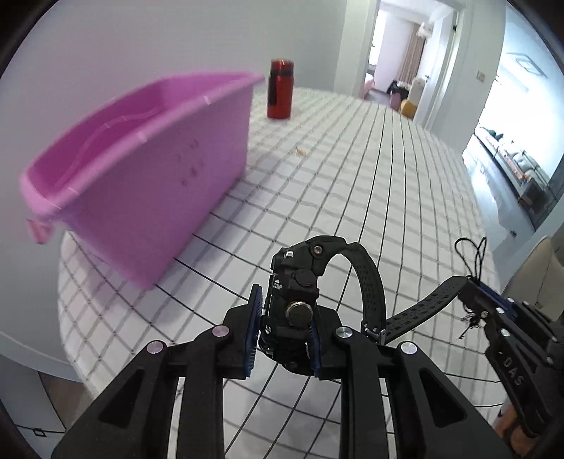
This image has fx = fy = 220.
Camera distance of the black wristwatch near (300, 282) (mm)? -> 89mm
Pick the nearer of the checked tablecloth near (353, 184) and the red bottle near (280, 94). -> The checked tablecloth
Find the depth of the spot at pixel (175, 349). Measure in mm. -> 70mm
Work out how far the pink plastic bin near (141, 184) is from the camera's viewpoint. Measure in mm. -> 158mm
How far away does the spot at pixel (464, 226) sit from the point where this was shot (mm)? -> 371mm
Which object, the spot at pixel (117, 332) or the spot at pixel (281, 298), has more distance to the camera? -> The spot at pixel (117, 332)
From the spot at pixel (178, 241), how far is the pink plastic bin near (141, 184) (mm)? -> 119mm
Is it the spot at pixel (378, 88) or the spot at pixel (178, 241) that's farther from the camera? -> The spot at pixel (378, 88)
